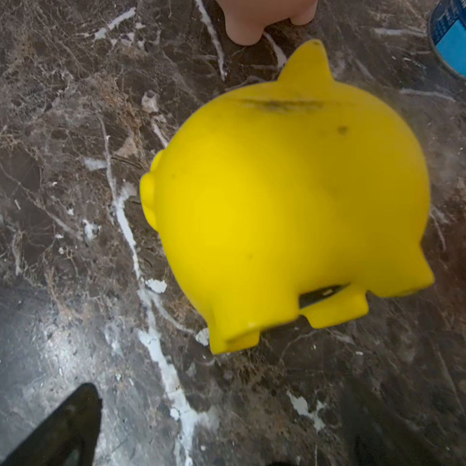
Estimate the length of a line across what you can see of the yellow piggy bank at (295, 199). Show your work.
Physical size ≈ 10.0 cm
Endpoints: (169, 262), (416, 139)
Size in pixels = √((416 - 169)² + (262 - 139)²) = 276 px
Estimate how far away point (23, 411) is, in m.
0.164
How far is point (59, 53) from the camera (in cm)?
22.3
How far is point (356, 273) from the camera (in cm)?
10.2
